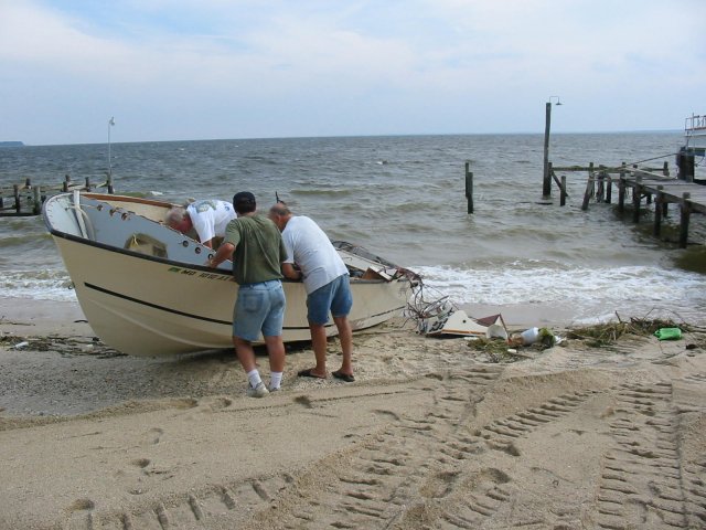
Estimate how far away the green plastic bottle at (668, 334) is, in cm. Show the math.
Opposite edges: (653, 334), (682, 333)
Actual size ≈ 32.4 cm
Apparent size = √((682 − 653)² + (334 − 333)²) = 29 px
Focal length ≈ 680 px
Distance from the camera = focal length × actual size ÷ apparent size = 680 × 32.4 ÷ 29 = 759.7 cm
